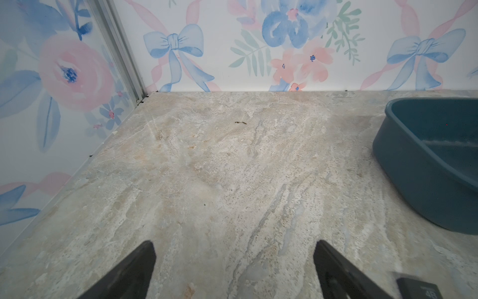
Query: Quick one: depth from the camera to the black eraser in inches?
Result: 5.3
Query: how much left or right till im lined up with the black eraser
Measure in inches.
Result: right by 5.6
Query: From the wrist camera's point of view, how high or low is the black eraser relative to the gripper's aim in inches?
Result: down by 2.5
